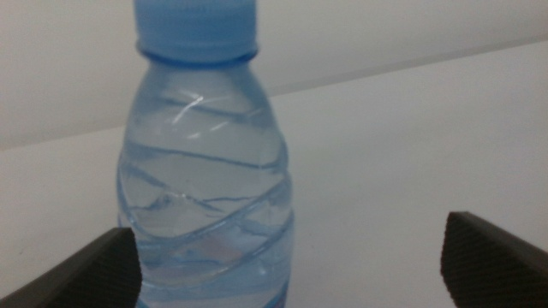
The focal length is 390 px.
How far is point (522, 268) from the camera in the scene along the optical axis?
8.1cm

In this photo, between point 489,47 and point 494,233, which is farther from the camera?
point 489,47

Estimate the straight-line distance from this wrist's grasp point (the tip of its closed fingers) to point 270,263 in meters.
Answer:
0.113

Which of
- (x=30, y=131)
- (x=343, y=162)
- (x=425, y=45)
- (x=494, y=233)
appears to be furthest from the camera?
(x=425, y=45)

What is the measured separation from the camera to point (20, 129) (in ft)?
1.154

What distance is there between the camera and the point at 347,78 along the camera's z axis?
50.2 cm

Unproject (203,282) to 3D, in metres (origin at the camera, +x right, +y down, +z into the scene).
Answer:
(-0.039, 0.072, 0.216)

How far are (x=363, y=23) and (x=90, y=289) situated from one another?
443 millimetres

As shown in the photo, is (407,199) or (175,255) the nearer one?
(175,255)

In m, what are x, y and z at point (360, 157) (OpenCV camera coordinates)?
(0.072, 0.003, 0.326)

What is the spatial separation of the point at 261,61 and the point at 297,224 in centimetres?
23.1

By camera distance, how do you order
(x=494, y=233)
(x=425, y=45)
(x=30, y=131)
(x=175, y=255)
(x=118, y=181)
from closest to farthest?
1. (x=494, y=233)
2. (x=175, y=255)
3. (x=118, y=181)
4. (x=30, y=131)
5. (x=425, y=45)

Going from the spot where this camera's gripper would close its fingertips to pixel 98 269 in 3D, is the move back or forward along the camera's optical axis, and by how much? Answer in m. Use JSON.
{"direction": "back", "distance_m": 0.020}

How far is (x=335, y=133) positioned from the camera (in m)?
0.354

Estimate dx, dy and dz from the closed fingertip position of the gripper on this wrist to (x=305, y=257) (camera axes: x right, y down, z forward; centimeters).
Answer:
(1.5, 3.2, 11.7)

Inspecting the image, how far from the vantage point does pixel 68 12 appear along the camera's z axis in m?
0.318

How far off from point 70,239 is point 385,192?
0.708 ft

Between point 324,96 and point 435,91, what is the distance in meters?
0.122

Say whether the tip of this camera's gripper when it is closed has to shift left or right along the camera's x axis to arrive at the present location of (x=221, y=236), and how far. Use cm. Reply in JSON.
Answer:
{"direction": "left", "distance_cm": 3.7}

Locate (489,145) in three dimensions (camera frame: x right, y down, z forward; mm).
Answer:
(189, -8, 342)

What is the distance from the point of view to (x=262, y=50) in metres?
0.423

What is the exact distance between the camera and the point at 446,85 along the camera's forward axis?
0.434 meters

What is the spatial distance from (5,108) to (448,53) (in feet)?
1.770

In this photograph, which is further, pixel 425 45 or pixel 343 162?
pixel 425 45

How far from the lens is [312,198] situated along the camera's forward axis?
0.917 feet

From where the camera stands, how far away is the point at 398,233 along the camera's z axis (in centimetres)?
25.7
